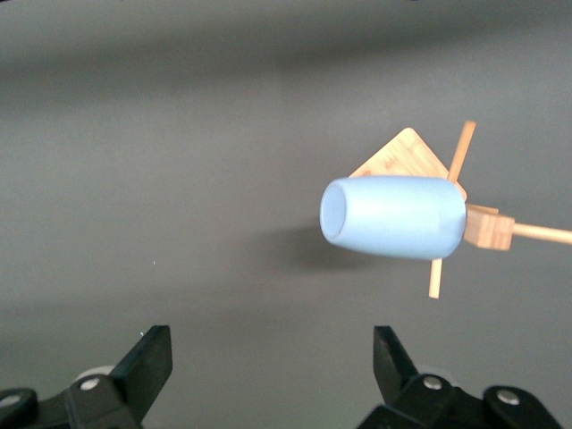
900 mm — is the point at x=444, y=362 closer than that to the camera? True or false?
true
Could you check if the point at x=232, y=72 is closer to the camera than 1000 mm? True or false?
true
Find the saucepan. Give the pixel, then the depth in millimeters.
I don't see any saucepan in this image.
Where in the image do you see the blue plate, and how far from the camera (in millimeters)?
I don't see a blue plate.
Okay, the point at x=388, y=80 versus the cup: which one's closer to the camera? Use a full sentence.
Comparing the point at x=388, y=80 with the cup, the nearer to the camera is the cup.
